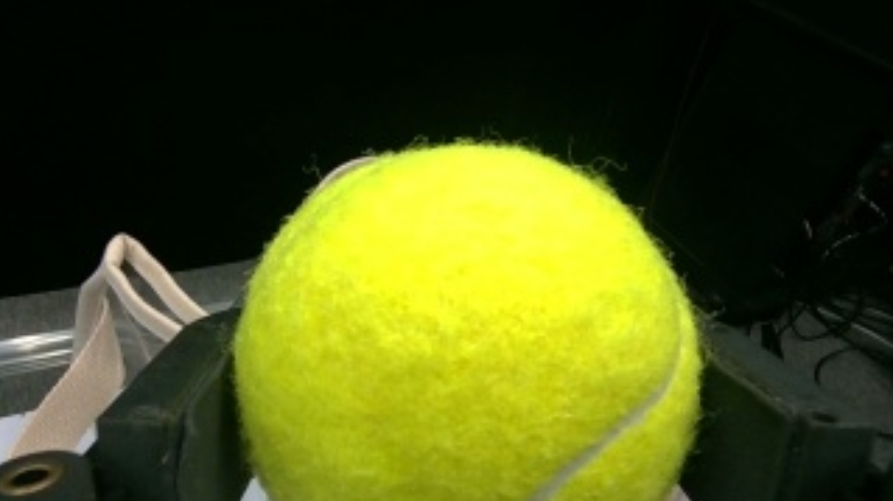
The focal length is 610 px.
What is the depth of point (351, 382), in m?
0.067
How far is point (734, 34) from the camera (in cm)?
125.1
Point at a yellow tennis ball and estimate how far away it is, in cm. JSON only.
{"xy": [468, 379], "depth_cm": 6.4}
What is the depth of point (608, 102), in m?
1.315
